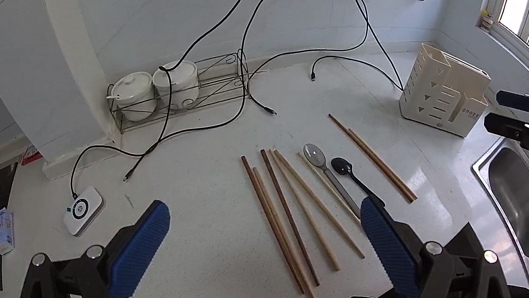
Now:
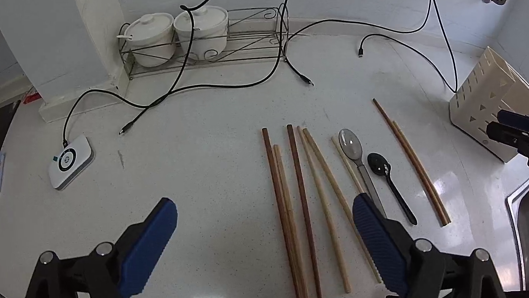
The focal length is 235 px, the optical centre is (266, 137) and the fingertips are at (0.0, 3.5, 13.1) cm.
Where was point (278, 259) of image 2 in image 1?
[274, 255]
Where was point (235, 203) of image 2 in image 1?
[231, 218]
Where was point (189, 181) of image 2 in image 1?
[190, 208]
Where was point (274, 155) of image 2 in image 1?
[255, 175]
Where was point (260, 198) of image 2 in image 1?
[250, 211]
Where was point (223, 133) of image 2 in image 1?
[210, 166]
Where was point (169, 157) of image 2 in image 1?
[170, 192]
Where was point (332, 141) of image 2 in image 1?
[299, 155]
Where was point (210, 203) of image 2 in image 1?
[211, 222]
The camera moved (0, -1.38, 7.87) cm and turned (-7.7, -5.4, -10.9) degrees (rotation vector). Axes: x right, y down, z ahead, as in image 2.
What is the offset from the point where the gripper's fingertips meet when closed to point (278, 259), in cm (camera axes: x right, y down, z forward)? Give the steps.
In image 1: (274, 255)
Lens distortion: large, but it mostly cancels out here
Without the rotation = (274, 255) rotated by (7.7, 5.4, 10.9) degrees = (277, 220)
Parallax in y = 220 - 259 = -39 px
Pixels from centre = 220 - 137 = 83 px
Depth = (focal length * move down - pixels from centre * move ahead) / parallax = (235 * (-1.38) - 83 * 7.87) / (-39) = (-324.3 - 653.21) / (-39) = -977.51 / (-39) = 25.1 cm
Right of the camera: about 1.4 cm
Down from the camera: about 14.4 cm
Offset = (right, down, depth) - fingertips = (1.4, 14.4, 25.1) - (0.0, 3.5, 13.1) = (1.4, 10.9, 12.0) cm
Between the fingers? no
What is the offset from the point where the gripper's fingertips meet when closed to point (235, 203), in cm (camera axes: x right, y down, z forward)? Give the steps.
In image 1: (231, 218)
Lens distortion: too large to triangulate
Estimated depth: about 28.2 cm
Right of the camera: about -3.8 cm
Down from the camera: about 8.1 cm
Offset = (right, down, depth) - fingertips = (-3.8, 8.1, 28.2) - (0.0, 3.5, 13.1) = (-3.8, 4.6, 15.1) cm
Between the fingers? no
